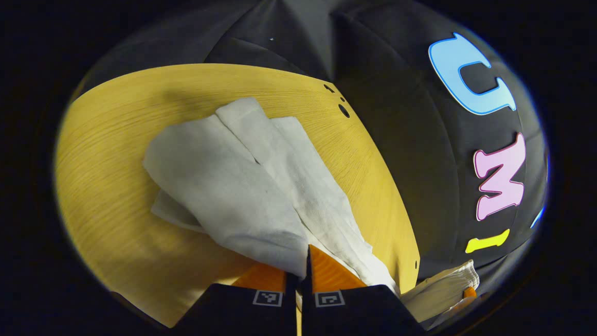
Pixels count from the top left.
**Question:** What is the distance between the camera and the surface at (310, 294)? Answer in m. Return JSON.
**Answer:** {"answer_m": 0.061}

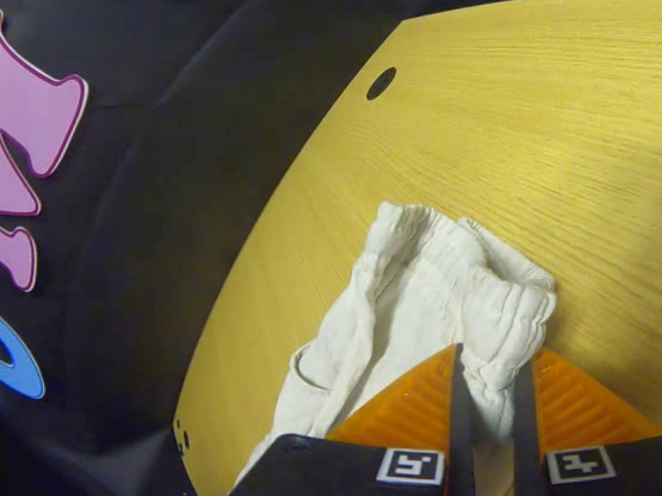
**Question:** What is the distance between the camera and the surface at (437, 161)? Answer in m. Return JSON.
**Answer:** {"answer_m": 0.254}

